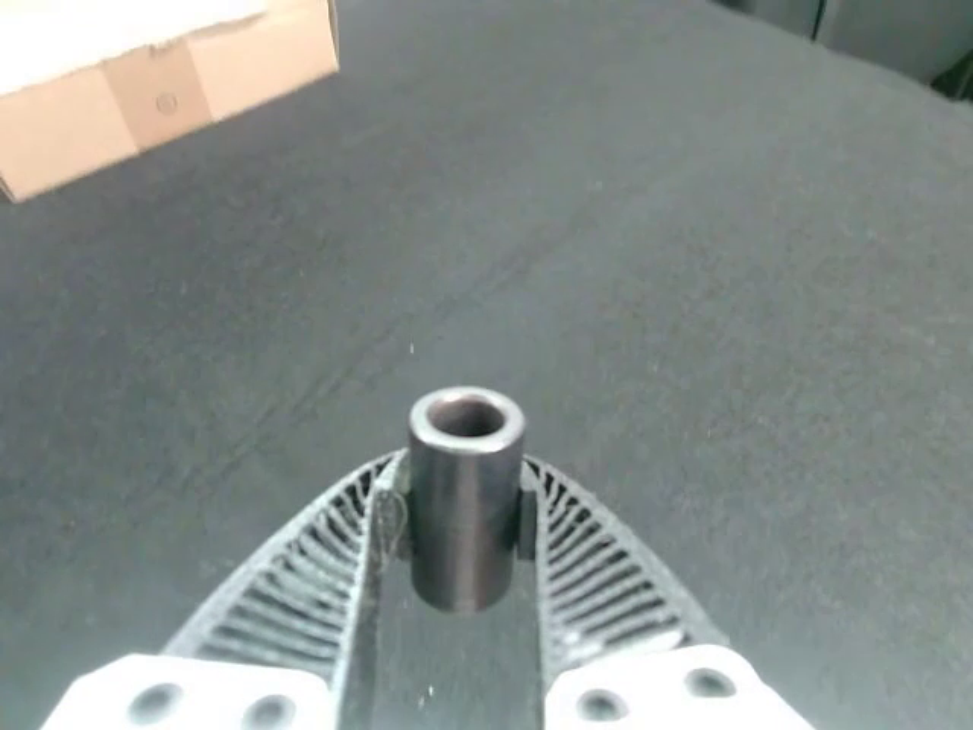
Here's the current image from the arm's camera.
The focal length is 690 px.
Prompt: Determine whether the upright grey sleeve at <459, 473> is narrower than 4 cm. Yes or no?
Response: Yes

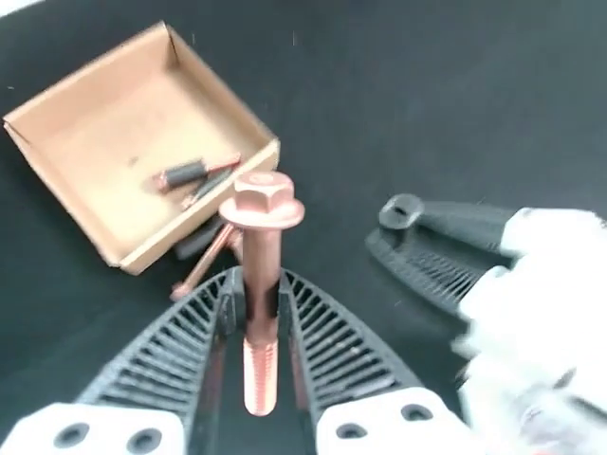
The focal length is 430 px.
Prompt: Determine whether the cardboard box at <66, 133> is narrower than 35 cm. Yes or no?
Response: Yes

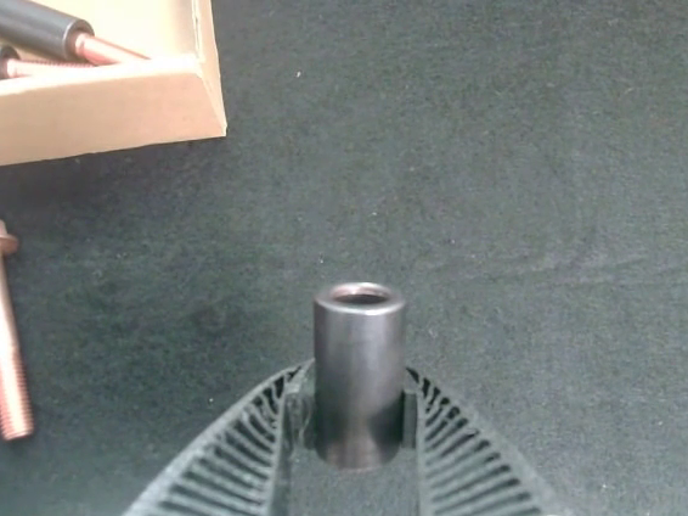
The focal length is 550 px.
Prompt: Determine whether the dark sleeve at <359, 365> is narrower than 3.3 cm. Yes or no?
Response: Yes

